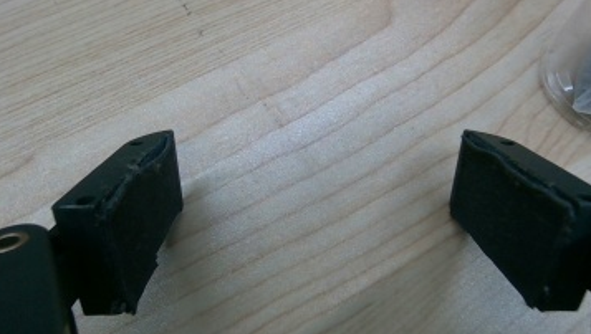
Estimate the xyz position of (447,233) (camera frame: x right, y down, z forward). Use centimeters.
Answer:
(4.2, 1.9, 10.0)

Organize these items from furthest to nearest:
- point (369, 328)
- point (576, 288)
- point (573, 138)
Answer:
1. point (573, 138)
2. point (369, 328)
3. point (576, 288)

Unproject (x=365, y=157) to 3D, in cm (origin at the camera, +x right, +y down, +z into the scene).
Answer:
(2.1, -0.3, 10.9)

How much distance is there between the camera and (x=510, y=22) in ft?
0.435

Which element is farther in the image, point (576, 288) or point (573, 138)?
point (573, 138)

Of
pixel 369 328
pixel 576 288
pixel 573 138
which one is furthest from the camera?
pixel 573 138

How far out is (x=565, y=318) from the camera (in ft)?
0.302

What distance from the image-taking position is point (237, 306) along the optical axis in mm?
91

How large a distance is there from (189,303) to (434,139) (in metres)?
0.085

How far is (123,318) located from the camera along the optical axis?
0.090 metres

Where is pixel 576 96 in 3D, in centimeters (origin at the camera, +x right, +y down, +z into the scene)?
(9.0, -2.2, 11.4)

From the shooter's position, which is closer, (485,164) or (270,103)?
(485,164)

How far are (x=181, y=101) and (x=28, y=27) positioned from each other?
0.066 meters

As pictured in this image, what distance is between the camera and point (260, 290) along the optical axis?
0.093 m

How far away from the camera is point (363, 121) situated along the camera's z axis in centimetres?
11.4

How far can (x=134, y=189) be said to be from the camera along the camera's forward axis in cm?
7.1

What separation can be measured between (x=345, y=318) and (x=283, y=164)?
4.5cm

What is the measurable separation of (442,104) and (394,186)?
34 millimetres

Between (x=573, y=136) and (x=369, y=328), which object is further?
(x=573, y=136)

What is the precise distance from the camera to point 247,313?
0.091 m

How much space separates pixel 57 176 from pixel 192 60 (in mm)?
55

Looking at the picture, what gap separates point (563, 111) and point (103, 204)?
0.134 metres

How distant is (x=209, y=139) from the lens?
11.0cm
